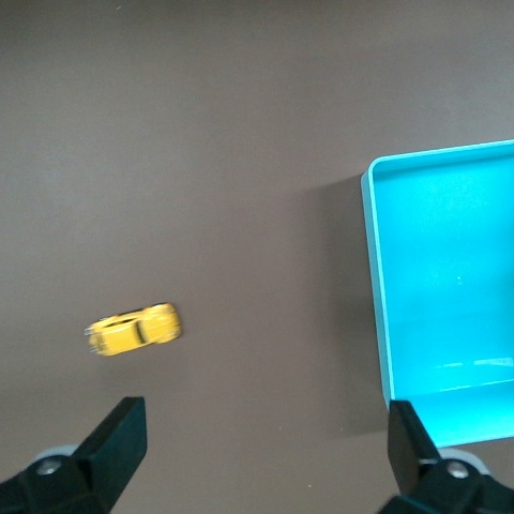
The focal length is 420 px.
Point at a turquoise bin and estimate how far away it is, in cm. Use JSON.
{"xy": [378, 290], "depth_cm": 45.2}
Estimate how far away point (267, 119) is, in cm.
49.3
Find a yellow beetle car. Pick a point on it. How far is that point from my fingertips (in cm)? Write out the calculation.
Where the fingertips would meet: at (270, 409), depth ≈ 16.4 cm
Yellow beetle car: at (133, 331), depth ≈ 50.3 cm
Forward = object depth - fingertip depth = 50.3 - 16.4 = 33.9 cm
Right of the fingertips ≈ -19.0 cm
Down from the fingertips ≈ 2.9 cm
Total distance = √(forward² + right² + down²) = √(33.9² + (-19.0)² + 2.9²) = 39.0 cm
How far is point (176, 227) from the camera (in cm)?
50.9
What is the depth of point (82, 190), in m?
0.500
